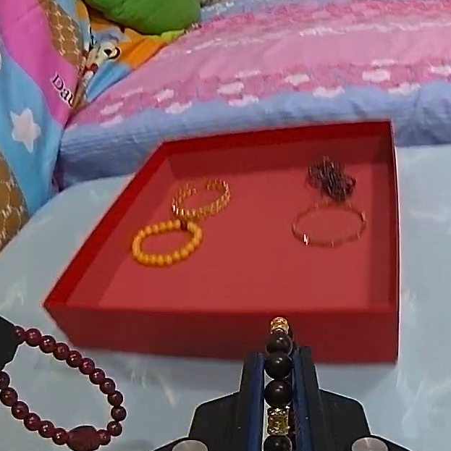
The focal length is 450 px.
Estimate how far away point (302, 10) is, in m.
0.917
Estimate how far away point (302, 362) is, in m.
0.111
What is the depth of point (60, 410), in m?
0.274
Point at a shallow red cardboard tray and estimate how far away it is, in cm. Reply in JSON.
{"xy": [347, 310], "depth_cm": 23.0}
